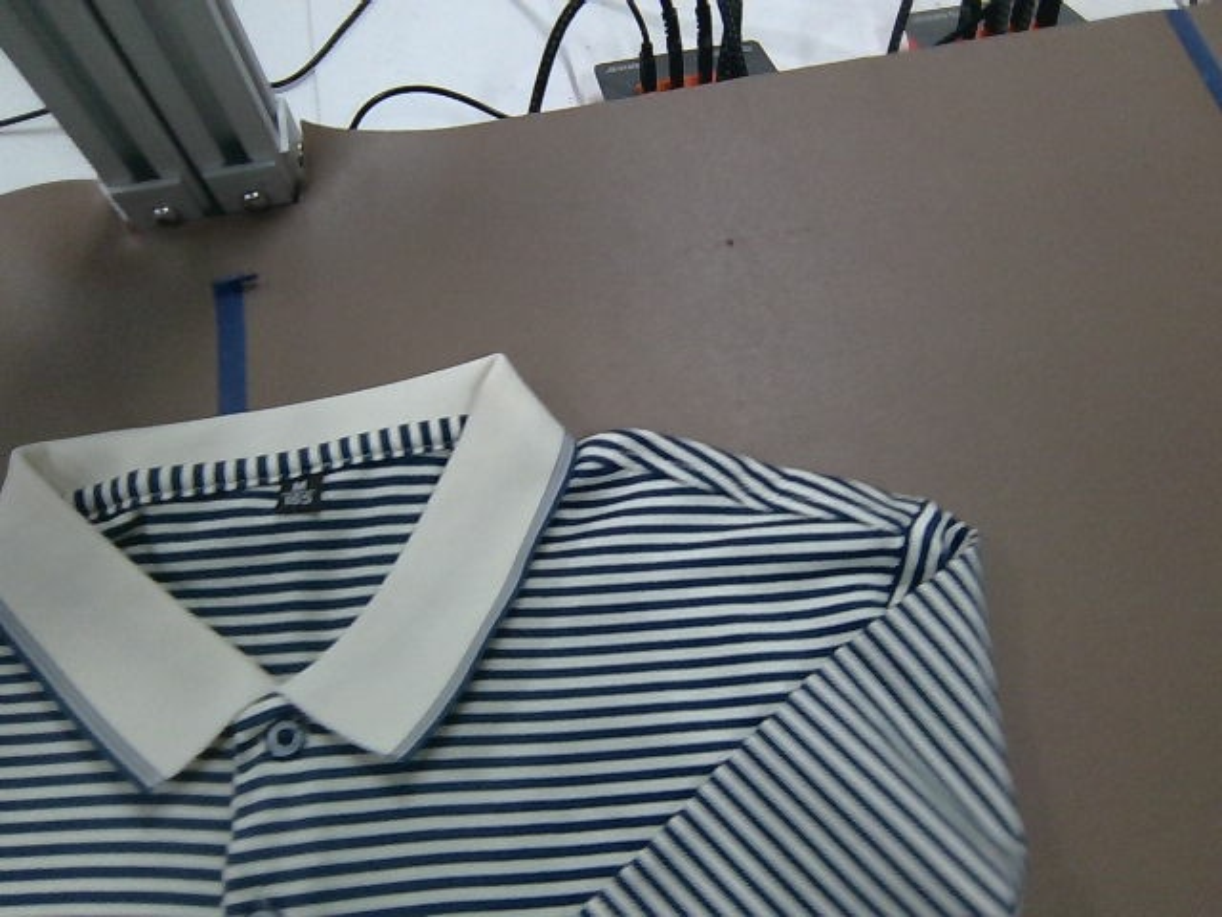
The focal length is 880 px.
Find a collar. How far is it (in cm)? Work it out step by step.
Location: (142, 673)
Edge pixels: (13, 639), (536, 538)
Size in pixels = √((536 - 13)² + (639 - 538)²) = 533 px
Real size ≈ 16.7 cm
Depth = focal length × real size / size in pixels = 880 × 16.7 / 533 = 27.6 cm
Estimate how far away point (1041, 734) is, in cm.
26.4
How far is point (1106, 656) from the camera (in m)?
0.272
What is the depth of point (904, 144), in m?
0.353
